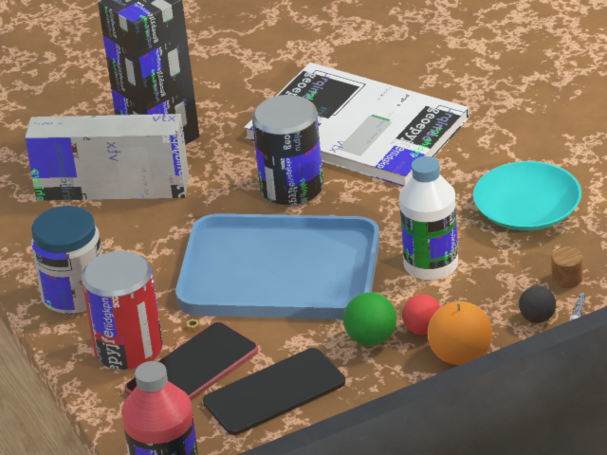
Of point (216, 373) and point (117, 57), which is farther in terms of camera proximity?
point (117, 57)

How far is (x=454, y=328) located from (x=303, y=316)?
194 millimetres

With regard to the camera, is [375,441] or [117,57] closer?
[375,441]

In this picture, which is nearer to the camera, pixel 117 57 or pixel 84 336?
pixel 84 336

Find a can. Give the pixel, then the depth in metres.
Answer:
(121,310), 2.467 metres

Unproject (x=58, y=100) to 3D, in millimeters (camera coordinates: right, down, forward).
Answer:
(-302, -156, 2930)

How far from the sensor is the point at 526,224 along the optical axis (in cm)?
266.1

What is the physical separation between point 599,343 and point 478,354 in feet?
1.35

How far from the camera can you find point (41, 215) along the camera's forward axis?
2.58 metres

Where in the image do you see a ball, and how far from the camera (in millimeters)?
[370,318], 2486 millimeters

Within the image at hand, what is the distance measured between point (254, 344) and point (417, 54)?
22.65 inches

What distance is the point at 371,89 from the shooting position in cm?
286.9

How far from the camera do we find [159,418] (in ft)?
7.49

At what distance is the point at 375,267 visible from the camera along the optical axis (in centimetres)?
262.2

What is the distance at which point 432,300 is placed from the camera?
2.51 metres

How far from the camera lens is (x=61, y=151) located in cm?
272.3

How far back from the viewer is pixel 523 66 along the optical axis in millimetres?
2911

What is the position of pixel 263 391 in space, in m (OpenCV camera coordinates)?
(-0.042, 0.170, 2.468)

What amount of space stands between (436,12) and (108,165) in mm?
528
